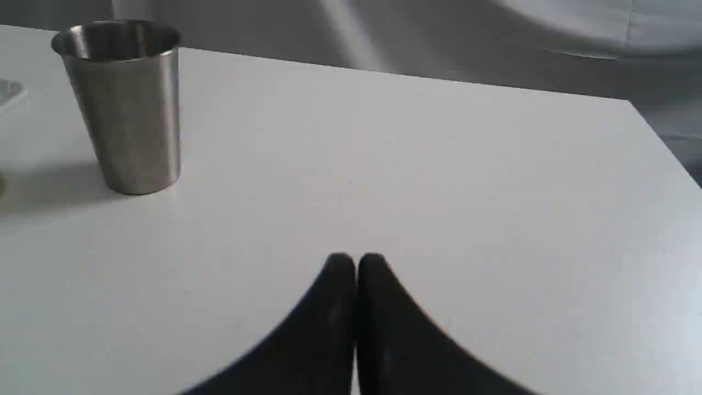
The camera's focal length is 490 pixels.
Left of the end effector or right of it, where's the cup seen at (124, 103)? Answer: left
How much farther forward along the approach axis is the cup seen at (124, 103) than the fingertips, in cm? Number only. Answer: 23.9
